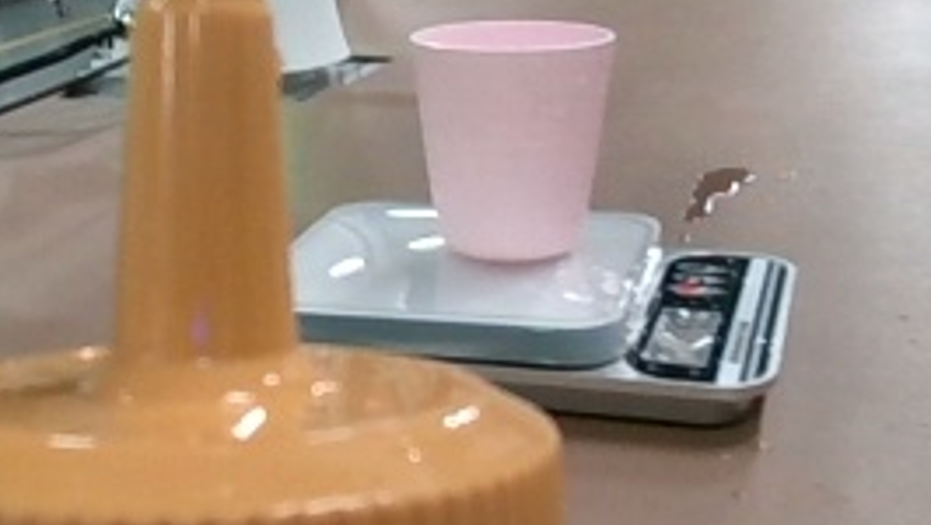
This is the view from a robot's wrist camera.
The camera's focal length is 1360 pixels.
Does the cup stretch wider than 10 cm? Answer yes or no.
No.
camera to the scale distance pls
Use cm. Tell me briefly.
The camera is 49.0 cm from the scale.
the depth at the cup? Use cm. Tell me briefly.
Approximately 48.8 cm.
